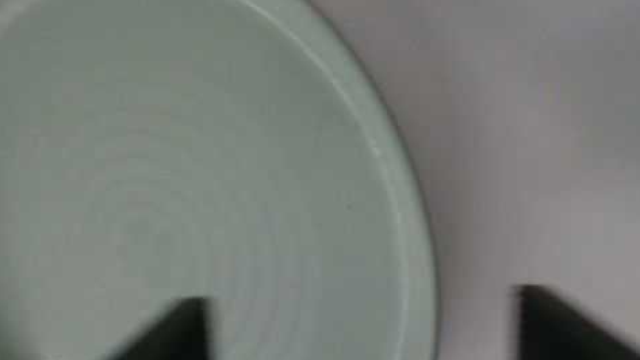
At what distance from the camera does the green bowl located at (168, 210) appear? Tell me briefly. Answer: I'd estimate 18.2cm.
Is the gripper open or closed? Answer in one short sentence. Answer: The gripper is open.
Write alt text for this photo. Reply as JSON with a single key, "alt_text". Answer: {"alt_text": "Blurry close-up from above of a round, pale green dish on a plain greyish surface, with two dark gripper tips at the bottom edge."}
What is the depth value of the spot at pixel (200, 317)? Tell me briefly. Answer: The camera is 11.5cm from the spot at pixel (200, 317).
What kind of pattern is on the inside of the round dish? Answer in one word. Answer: Rings
